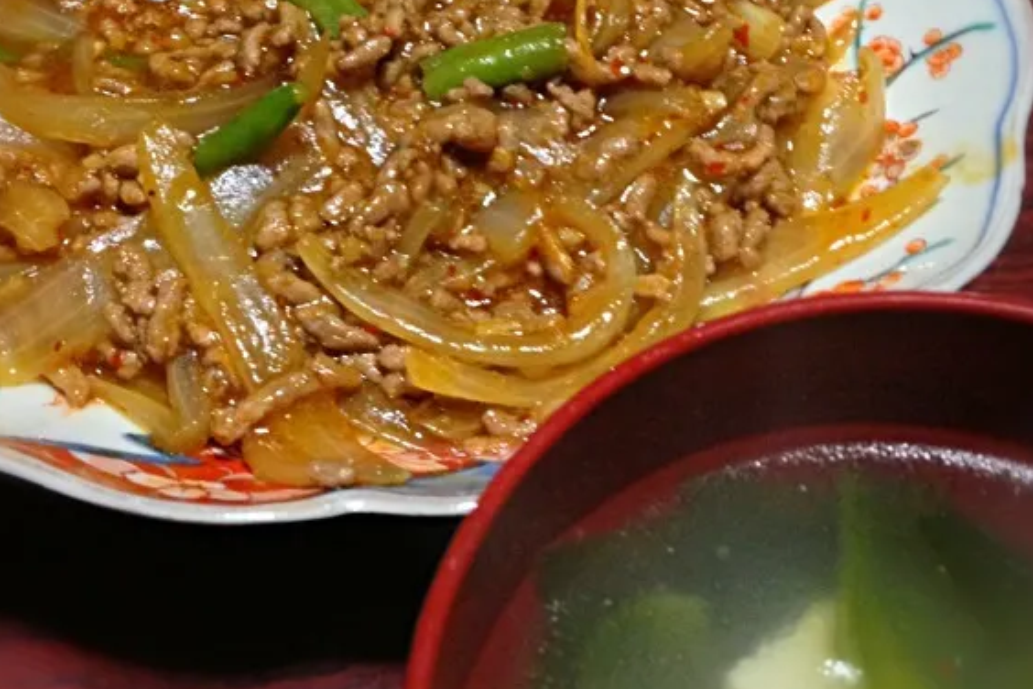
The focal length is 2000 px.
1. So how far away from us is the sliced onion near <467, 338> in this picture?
~31.8 centimetres.
